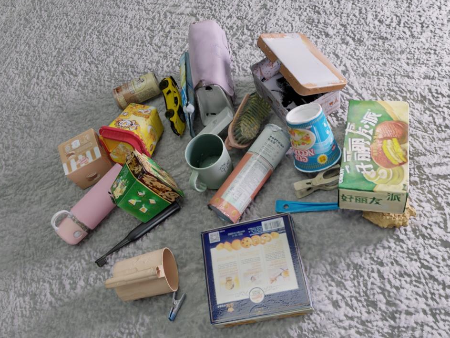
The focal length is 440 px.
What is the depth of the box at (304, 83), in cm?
93.1
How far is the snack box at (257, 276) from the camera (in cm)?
81.0
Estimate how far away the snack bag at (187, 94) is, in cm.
101.7
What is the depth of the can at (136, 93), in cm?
110.2
